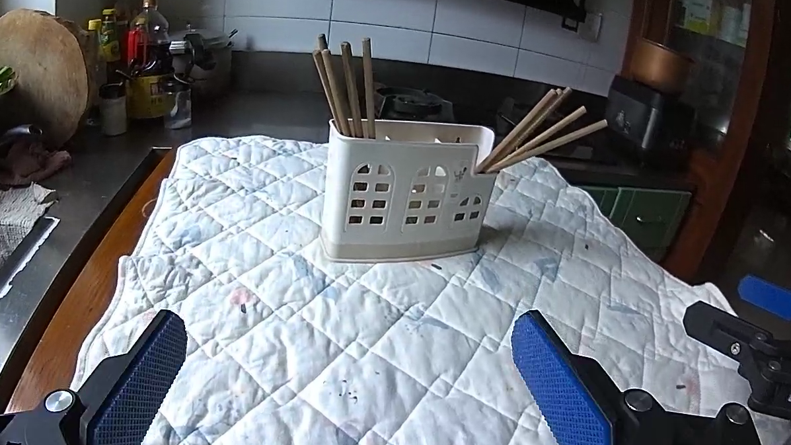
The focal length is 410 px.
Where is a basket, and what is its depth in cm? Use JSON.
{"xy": [405, 194], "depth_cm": 41.6}
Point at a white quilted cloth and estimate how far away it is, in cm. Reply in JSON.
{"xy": [350, 420], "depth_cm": 26.6}
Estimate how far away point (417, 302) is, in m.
0.395
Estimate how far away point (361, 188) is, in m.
0.408
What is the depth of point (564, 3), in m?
1.129
